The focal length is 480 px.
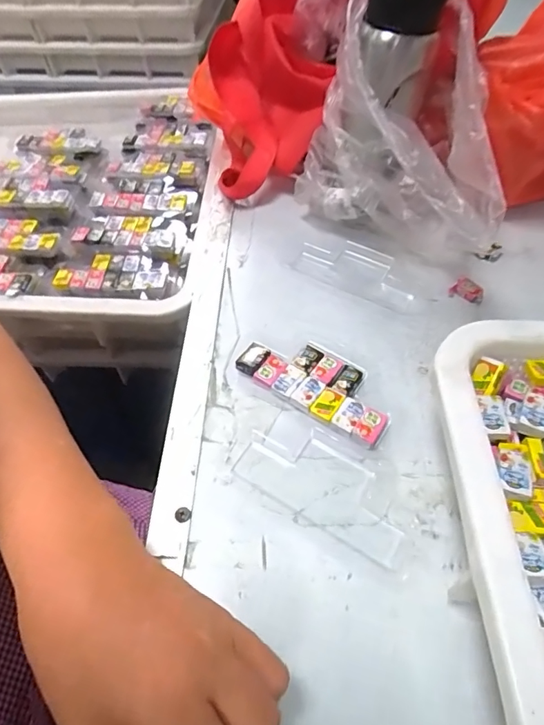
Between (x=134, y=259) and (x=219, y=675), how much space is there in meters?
0.424

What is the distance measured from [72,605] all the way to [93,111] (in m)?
0.789

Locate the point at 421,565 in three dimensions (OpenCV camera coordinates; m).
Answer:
(0.089, 0.122, 0.284)

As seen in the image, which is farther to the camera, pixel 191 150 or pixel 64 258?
pixel 191 150

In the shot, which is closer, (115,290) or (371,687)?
(371,687)

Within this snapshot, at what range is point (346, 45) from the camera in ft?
1.215

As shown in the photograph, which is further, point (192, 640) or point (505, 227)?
point (505, 227)

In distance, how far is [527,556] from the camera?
0.762 ft

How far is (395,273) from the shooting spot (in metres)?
0.434

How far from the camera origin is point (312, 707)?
0.240 meters

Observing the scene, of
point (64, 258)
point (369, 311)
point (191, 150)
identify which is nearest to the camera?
point (369, 311)

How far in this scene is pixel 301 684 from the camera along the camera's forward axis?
0.246 meters

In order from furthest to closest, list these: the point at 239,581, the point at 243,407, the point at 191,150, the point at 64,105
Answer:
the point at 64,105, the point at 191,150, the point at 243,407, the point at 239,581

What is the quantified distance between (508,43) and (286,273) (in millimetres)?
310

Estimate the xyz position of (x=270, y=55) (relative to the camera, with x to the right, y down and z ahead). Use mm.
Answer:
(-2, -304, 472)

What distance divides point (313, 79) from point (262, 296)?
0.723 feet

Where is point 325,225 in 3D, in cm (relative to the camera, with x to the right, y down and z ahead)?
(5.5, -14.1, 49.0)

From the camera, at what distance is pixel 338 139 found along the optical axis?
0.409 meters

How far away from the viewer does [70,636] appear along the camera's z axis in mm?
191

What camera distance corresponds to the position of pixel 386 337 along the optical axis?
0.392 meters

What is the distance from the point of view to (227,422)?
0.344 meters

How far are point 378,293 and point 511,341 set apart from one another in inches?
5.59

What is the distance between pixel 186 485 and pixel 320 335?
0.163 m
